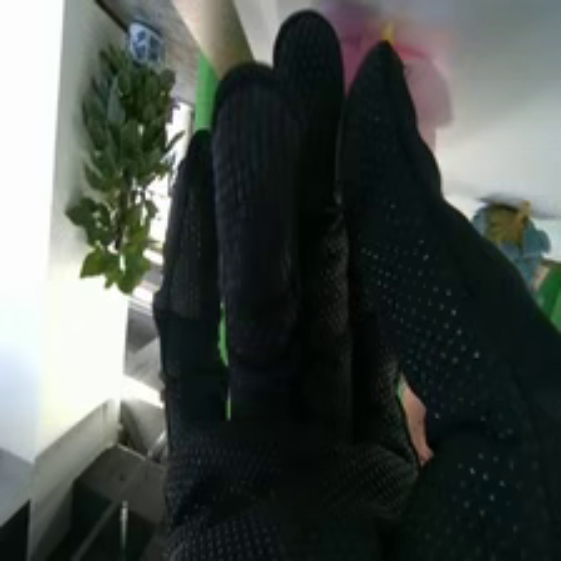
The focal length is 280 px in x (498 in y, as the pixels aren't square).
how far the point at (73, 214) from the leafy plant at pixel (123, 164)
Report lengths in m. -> 0.475 metres
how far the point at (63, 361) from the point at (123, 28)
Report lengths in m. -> 1.820 metres
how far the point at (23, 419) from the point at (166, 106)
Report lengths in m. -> 1.940 metres
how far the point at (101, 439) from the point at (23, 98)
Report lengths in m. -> 2.052 metres
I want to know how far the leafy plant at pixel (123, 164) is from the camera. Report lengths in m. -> 2.483 metres
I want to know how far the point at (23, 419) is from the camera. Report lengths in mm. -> 2372 millimetres
